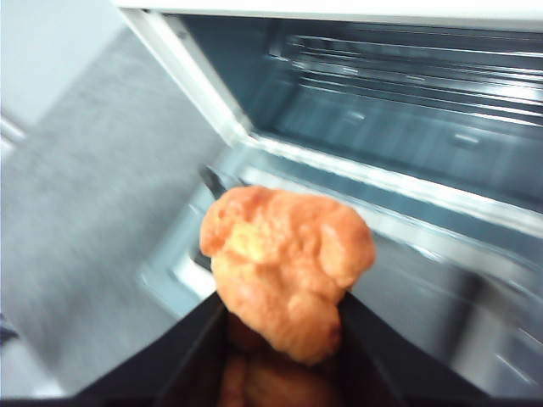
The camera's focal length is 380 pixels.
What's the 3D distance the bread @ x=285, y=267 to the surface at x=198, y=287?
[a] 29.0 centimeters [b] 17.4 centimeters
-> [a] 29.0 centimeters
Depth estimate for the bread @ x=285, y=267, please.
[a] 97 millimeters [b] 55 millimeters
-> [a] 97 millimeters
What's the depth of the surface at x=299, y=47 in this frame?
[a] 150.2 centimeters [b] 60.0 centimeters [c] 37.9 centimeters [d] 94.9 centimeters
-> [c] 37.9 centimeters
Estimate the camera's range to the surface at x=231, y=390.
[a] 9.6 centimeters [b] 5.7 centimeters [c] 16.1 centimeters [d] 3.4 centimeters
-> [a] 9.6 centimeters
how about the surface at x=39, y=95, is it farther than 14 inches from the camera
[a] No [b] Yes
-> [b] Yes
